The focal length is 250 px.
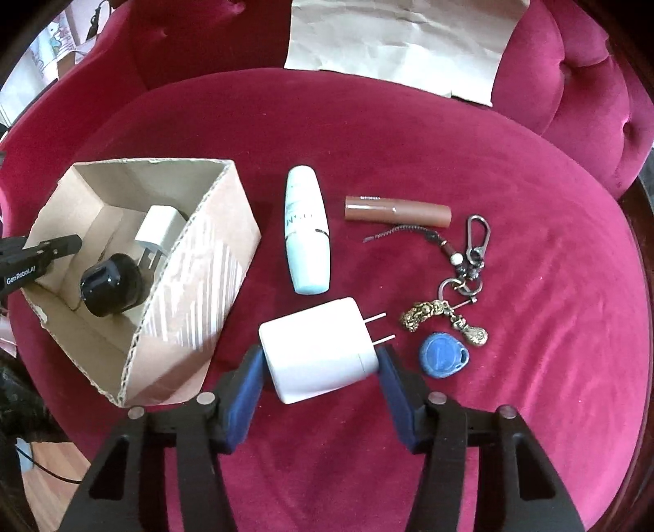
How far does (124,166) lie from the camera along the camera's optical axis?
12.3 cm

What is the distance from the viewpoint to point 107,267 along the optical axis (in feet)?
0.391

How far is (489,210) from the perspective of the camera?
0.551 feet

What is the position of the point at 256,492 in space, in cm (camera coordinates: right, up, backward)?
(-4.0, -12.5, -10.7)

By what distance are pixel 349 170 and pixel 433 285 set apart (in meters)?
0.109

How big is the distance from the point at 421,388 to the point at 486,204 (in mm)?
169

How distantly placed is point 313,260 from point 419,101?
10.03 inches

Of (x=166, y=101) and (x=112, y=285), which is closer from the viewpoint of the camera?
(x=112, y=285)

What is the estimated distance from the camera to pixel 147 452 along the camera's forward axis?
0.162 ft

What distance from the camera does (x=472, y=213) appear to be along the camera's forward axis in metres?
0.167

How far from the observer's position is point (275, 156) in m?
0.192

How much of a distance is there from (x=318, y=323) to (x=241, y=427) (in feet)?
0.193

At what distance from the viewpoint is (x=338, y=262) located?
157mm

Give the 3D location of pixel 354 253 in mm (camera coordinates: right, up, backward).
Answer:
(20, 18, -158)

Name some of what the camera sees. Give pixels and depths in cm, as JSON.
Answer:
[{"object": "white charger", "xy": [317, 348], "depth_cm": 11.1}]

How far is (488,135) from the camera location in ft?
0.676

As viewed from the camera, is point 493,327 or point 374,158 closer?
point 493,327

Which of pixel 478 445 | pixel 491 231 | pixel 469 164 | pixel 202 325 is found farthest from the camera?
pixel 469 164
